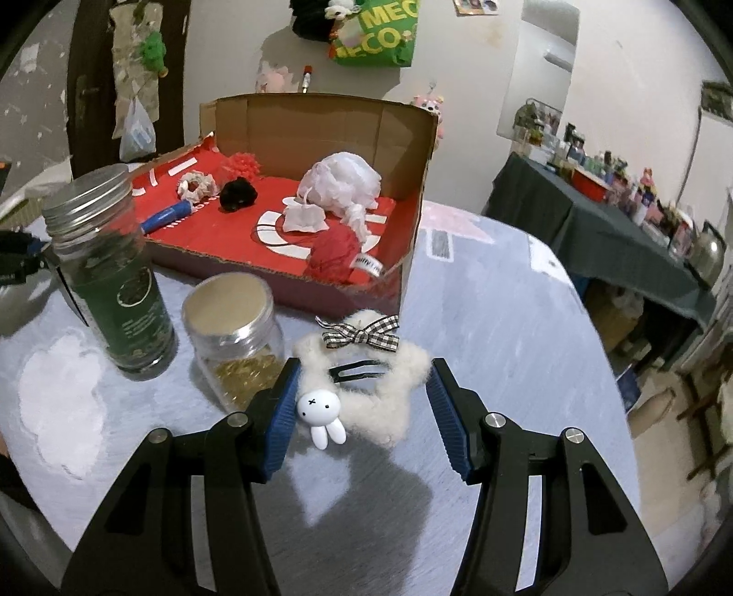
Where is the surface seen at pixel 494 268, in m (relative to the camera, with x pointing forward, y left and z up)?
(0.293, -0.145, 0.027)

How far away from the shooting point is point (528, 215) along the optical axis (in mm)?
824

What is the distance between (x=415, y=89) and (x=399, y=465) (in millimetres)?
1331

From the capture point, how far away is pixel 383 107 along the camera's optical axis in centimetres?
31.2

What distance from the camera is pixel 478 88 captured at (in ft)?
3.038

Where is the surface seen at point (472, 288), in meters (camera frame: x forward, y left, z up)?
(0.259, -0.104, 0.004)

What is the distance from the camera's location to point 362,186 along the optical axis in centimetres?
30.5

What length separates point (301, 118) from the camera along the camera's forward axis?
0.342 metres

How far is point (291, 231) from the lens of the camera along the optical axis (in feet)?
0.937

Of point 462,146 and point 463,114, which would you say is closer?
point 463,114

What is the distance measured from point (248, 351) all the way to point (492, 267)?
0.901 feet

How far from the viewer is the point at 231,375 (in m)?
0.107

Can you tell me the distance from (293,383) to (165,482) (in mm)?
61

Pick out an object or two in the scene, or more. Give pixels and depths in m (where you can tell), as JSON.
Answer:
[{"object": "cluttered side table", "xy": [618, 239]}, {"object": "white fluffy star hair clip", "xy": [390, 399], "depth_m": 0.101}, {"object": "checked bow", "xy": [361, 334], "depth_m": 0.117}, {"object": "tall green-filled jar", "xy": [114, 279]}, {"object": "white bunny charm", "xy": [320, 410], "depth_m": 0.095}, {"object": "short glass jar", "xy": [238, 339]}]

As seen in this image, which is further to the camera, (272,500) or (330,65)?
(330,65)

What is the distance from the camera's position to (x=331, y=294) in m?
0.175

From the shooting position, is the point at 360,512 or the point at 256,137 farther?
the point at 256,137

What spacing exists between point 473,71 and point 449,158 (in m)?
0.455
